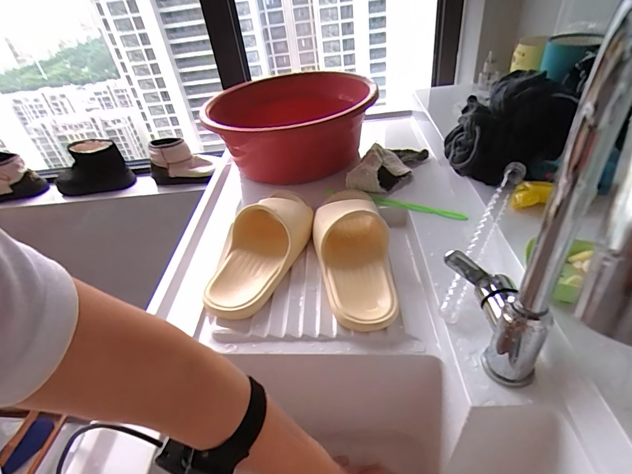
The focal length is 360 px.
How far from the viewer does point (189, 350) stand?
261 millimetres

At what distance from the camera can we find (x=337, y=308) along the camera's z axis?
0.449 metres

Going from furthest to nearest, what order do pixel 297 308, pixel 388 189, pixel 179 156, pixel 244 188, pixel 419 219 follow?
pixel 179 156
pixel 244 188
pixel 388 189
pixel 419 219
pixel 297 308

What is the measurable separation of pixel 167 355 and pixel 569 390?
34.3 cm

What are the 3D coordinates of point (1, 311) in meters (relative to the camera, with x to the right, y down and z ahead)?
(-0.151, 0.036, 0.175)

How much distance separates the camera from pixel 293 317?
461 millimetres

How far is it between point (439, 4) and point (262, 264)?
0.924 m

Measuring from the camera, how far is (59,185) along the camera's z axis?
1166 mm

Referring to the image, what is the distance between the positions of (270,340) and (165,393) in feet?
0.666

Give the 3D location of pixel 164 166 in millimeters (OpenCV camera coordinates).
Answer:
(-474, -220, 1135)

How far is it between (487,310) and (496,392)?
3.10 inches

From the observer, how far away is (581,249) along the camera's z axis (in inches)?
15.44

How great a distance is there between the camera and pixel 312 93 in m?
0.816

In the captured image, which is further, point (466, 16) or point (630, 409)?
point (466, 16)

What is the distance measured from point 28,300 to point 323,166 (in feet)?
1.895

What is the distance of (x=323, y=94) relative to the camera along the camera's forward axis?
0.822 m

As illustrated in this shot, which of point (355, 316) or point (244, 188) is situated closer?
point (355, 316)

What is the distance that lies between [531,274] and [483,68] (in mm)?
738

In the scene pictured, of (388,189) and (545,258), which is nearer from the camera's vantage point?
(545,258)

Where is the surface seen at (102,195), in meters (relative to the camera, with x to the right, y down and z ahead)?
(-0.682, -0.133, 1.161)

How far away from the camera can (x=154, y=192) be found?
1.151 meters

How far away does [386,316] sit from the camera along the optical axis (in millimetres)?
437

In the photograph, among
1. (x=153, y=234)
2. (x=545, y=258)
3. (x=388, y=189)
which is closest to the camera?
(x=545, y=258)
